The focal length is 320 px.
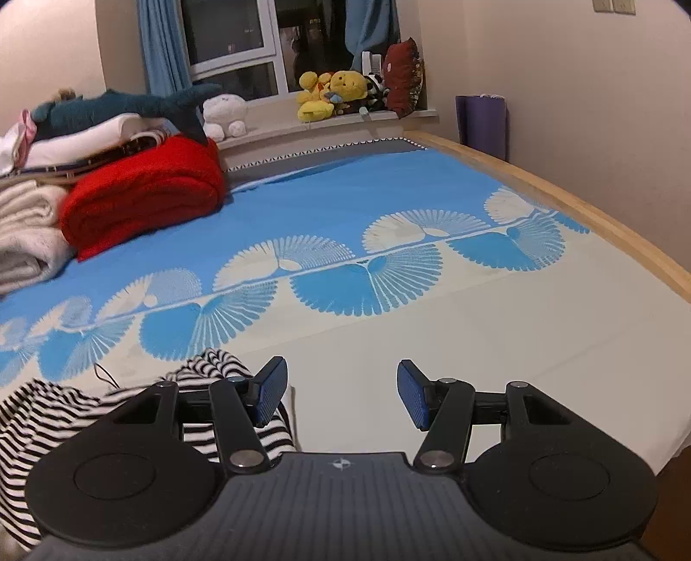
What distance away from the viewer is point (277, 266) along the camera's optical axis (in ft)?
2.007

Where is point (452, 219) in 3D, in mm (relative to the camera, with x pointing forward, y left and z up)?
(667, -241, 156)

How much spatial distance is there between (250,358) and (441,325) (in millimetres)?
265

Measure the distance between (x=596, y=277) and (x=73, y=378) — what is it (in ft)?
3.111

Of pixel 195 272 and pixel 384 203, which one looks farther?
pixel 384 203

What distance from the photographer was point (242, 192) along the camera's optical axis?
1032 millimetres

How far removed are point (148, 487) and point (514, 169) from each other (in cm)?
100.6

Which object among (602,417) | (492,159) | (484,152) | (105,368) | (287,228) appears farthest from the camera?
(484,152)

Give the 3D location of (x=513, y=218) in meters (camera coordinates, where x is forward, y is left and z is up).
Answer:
(0.631, -0.380, 0.159)

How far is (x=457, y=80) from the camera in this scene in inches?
47.38

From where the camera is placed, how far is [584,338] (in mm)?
348

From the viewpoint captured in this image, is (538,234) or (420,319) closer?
(420,319)

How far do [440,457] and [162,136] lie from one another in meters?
1.170

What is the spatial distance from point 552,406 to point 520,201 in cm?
76.3

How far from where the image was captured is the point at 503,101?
1.047 metres

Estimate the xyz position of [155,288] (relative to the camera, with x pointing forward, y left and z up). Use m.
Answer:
(0.616, 0.406, 0.002)

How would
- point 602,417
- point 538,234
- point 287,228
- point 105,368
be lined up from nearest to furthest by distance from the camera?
1. point 602,417
2. point 105,368
3. point 538,234
4. point 287,228

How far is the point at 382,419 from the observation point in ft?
1.064

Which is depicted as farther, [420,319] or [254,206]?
[254,206]

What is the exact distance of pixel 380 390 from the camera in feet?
1.166

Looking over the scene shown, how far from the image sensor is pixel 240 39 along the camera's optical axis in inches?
62.64

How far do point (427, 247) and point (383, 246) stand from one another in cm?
8.6

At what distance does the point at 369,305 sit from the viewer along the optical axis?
48.0 centimetres
